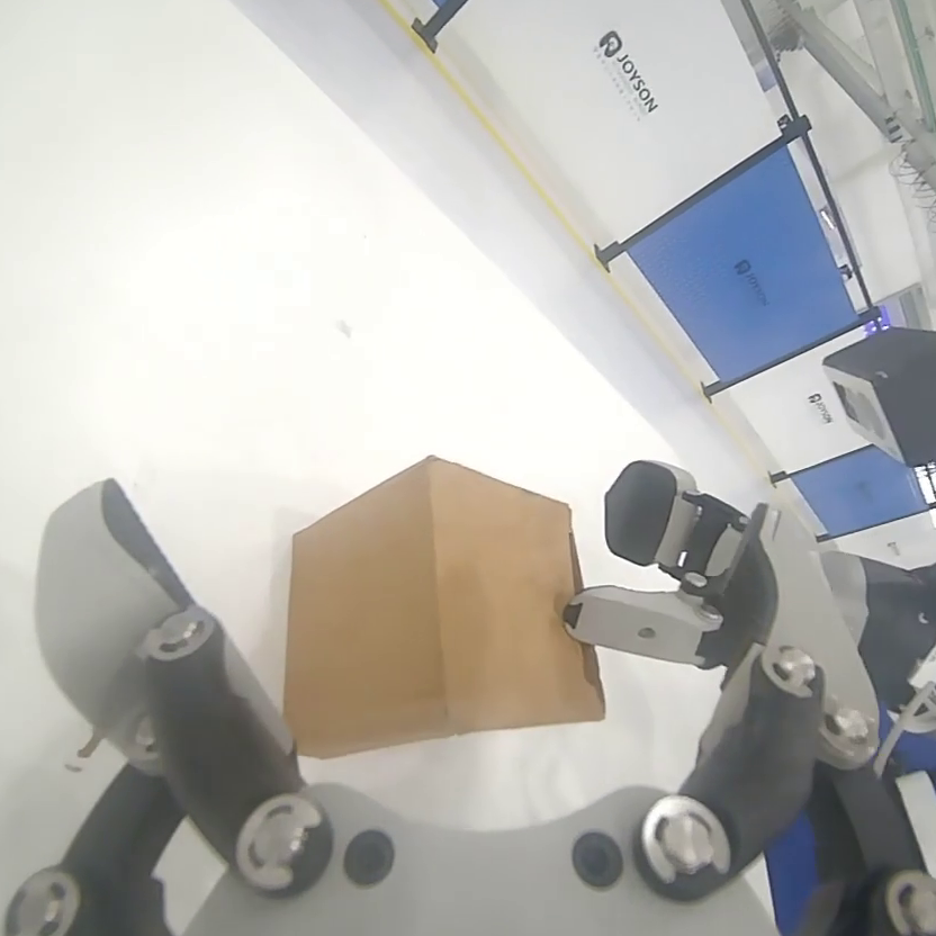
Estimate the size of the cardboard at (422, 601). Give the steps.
Actual size ≈ 10.8 cm
Endpoints: (289, 620), (581, 579)
Size in pixels = sqrt((581 - 289)^2 + (620 - 579)^2) = 295 px
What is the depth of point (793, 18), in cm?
431.7
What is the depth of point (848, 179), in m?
4.749
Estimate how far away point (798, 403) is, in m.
3.929
